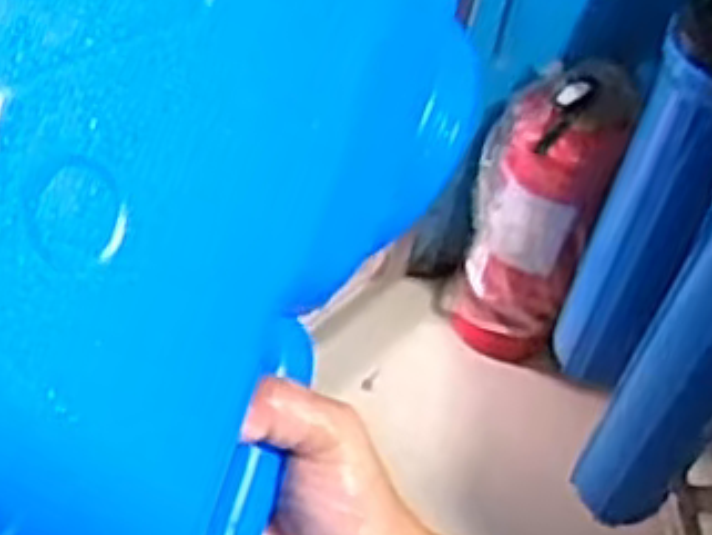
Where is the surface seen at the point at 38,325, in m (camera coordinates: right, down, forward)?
(-0.080, 0.015, 0.323)

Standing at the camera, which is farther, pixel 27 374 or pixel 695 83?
pixel 695 83

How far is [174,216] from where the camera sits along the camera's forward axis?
0.364 meters

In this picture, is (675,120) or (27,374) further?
(675,120)

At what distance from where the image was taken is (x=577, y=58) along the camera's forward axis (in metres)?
1.546

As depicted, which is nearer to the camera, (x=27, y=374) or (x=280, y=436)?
(x=27, y=374)

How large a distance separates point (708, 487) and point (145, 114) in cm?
141.3

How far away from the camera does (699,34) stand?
48.95 inches

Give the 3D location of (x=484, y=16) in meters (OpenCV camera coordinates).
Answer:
(0.168, -0.331, 1.747)

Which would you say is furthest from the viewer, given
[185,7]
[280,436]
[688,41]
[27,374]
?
[688,41]

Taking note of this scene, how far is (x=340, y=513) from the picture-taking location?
459 millimetres

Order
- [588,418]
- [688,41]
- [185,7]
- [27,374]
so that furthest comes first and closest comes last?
[588,418]
[688,41]
[185,7]
[27,374]

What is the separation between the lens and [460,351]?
1.805 metres

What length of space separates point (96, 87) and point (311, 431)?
16.9cm

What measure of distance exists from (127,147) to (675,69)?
3.391 ft

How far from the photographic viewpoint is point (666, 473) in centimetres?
149.3

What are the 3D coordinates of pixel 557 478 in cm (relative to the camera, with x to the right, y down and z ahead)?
(25.7, 27.1, 173.2)

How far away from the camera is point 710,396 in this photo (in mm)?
1361

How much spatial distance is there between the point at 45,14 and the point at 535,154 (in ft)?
4.060

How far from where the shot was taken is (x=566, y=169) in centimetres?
152.3

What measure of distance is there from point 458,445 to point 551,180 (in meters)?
0.403

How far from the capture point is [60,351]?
329 millimetres
